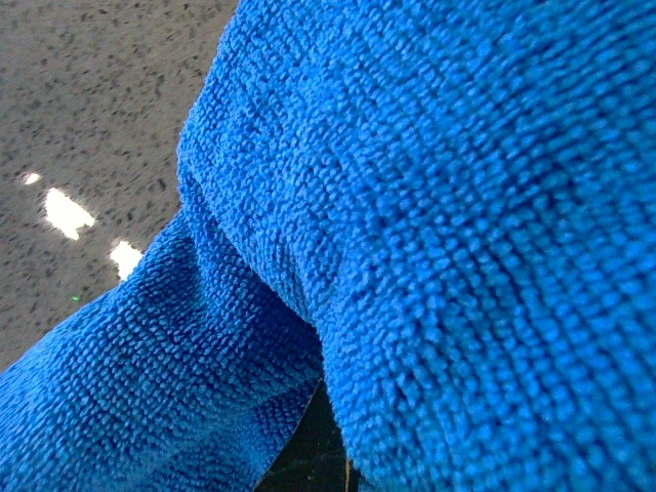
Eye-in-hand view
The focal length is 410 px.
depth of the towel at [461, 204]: 54 mm.
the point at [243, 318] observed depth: 80 mm.
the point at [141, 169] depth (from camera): 135 mm.
